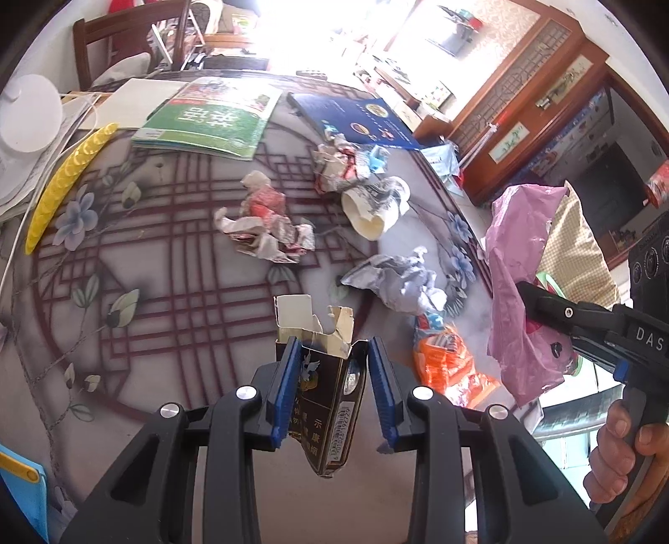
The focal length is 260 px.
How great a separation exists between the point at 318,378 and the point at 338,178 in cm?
23.1

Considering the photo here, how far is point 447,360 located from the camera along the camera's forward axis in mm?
204

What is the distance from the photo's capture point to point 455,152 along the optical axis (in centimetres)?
204.9

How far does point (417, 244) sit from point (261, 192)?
22.6 cm

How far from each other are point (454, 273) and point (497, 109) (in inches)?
94.92

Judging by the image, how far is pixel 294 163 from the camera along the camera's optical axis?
322 millimetres

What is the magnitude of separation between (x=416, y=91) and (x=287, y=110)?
9.441 feet

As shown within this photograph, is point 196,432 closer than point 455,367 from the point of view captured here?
Yes

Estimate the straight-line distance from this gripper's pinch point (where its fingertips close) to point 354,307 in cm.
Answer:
13.1

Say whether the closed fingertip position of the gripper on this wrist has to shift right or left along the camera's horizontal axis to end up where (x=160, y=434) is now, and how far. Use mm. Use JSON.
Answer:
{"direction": "left", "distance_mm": 51}

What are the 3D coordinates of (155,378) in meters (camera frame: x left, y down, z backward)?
(0.144, 0.077, -0.158)

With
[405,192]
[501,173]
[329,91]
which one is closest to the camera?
[405,192]

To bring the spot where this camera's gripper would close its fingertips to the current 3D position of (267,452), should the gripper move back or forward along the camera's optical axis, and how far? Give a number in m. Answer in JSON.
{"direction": "forward", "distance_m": 0.037}

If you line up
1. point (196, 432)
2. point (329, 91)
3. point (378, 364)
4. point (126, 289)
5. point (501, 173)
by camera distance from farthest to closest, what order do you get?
point (501, 173), point (329, 91), point (126, 289), point (378, 364), point (196, 432)

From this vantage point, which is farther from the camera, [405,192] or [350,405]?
[405,192]

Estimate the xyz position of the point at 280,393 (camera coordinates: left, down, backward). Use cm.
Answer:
(1.8, 3.8, -8.0)

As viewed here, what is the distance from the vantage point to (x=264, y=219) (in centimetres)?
20.8

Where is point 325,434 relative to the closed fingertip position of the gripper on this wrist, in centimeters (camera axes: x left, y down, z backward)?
(0.4, 3.5, 2.7)

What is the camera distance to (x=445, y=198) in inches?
17.45

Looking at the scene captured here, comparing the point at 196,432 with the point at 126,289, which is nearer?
the point at 196,432

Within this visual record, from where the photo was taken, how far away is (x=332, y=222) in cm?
29.9

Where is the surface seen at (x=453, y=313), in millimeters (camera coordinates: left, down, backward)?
(-157, 42, -313)

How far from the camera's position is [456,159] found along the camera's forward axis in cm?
197.4

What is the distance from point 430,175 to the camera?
1.527 feet

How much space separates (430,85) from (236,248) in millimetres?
3277

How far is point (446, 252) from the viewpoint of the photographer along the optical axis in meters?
0.364

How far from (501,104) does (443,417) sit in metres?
2.686
